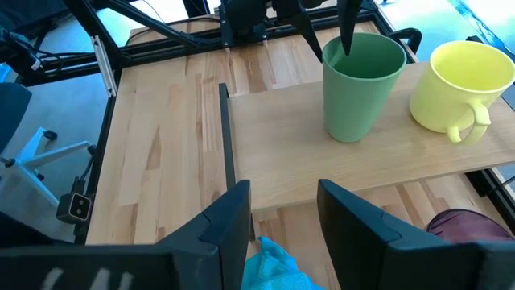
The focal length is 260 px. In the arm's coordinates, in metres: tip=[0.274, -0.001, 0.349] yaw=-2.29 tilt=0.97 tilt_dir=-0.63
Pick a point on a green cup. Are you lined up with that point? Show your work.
Green cup: at (351, 123)
Where the gripper would land if lowered straight down: below the image
Offset right in the image ≈ 0.081 m
Offset up in the image ≈ 0.164 m
Image right, in the arm's axes = (cos(yaw), sin(yaw)) = (cos(-2.29), sin(-2.29)) = (-0.659, -0.752)
Image up, in the arm's axes = (-sin(yaw), cos(yaw)) = (0.752, -0.659)
Move = offset right * image right + offset up * image up = 0.081 * (-0.659, -0.752) + 0.164 * (0.752, -0.659) = (0.070, -0.169) m
New position = tip + move = (0.274, -0.001) + (0.070, -0.169) = (0.344, -0.170) m
Length of the move = sqrt(0.070^2 + (-0.169)^2) = 0.183 m
Lined up (within 0.02 m)? 0.183 >= 0.02, so no
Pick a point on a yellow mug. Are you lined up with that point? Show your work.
Yellow mug: at (469, 73)
Where the gripper would land if lowered straight down: below the image
Offset right in the image ≈ 0.241 m
Offset up in the image ≈ 0.221 m
Image right, in the arm's axes = (cos(yaw), sin(yaw)) = (cos(-2.29), sin(-2.29)) = (-0.659, -0.752)
Image up, in the arm's axes = (-sin(yaw), cos(yaw)) = (0.752, -0.659)
Move = offset right * image right + offset up * image up = 0.241 * (-0.659, -0.752) + 0.221 * (0.752, -0.659) = (0.007, -0.327) m
New position = tip + move = (0.274, -0.001) + (0.007, -0.327) = (0.281, -0.328) m
Length of the move = sqrt(0.007^2 + (-0.327)^2) = 0.327 m
Lined up (within 0.02 m)? 0.327 >= 0.02, so no
